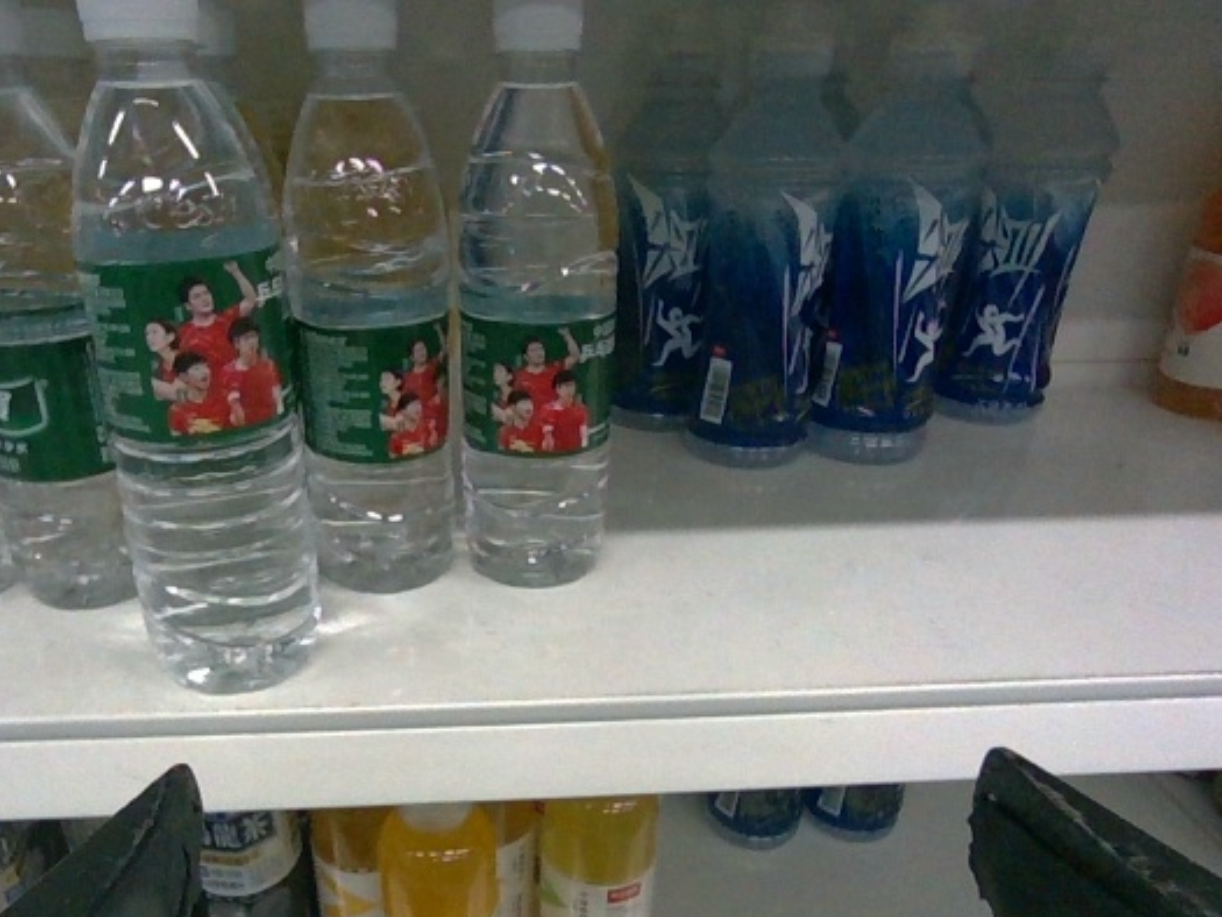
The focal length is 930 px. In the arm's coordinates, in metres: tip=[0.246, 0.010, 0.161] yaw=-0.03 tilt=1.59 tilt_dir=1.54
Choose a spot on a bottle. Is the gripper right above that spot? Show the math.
Bottle: at (175, 219)
Where the gripper would land: below the picture
Gap right in the picture ≈ -0.103 m
Gap up in the picture ≈ 0.199 m
Picture right, in the arm's axes = (cos(yaw), sin(yaw)) = (cos(-0.03), sin(-0.03)) = (1.000, -0.030)
Picture up, in the arm's axes = (-sin(yaw), cos(yaw)) = (0.030, 1.000)
Move = gap right × picture right + gap up × picture up = -0.103 × (1.000, -0.030) + 0.199 × (0.030, 1.000) = (-0.097, 0.202) m
Goal = tip + move = (0.246, 0.010) + (-0.097, 0.202) = (0.149, 0.212) m
Distance to move = √((-0.097)² + 0.202²) = 0.224 m
Lined up (within 0.02 m)? 0.224 ≥ 0.02, so no
